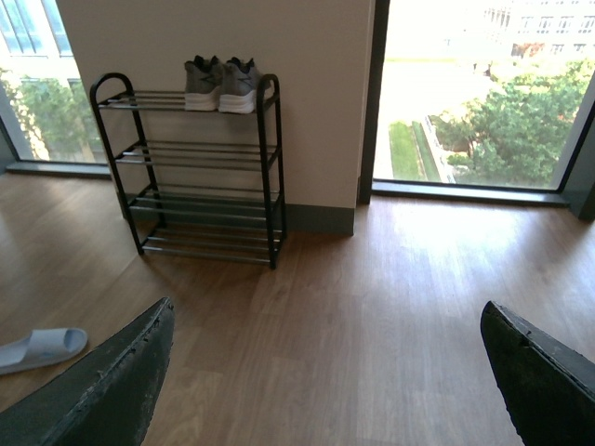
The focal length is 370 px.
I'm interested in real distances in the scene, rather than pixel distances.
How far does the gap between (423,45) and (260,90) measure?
0.732 metres

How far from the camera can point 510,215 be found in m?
1.416

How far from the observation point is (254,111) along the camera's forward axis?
931 mm

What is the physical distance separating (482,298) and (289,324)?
548 mm

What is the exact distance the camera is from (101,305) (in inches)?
40.21

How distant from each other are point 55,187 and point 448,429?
1732mm

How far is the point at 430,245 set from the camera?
4.069 ft

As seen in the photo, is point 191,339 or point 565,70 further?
point 565,70

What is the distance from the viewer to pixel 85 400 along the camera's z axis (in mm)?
64

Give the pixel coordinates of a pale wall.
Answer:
[307, 102]

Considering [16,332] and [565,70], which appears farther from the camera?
[565,70]

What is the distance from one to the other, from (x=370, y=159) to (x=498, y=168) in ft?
1.806

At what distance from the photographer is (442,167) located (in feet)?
5.015

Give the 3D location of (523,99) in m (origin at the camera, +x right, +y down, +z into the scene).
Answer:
(0.834, -0.472, 1.353)

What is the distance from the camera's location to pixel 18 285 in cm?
109.2

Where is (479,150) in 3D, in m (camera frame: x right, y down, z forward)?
(0.726, -0.310, 1.473)

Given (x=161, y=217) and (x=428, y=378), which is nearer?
(x=428, y=378)

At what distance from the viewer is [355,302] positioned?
3.356 feet
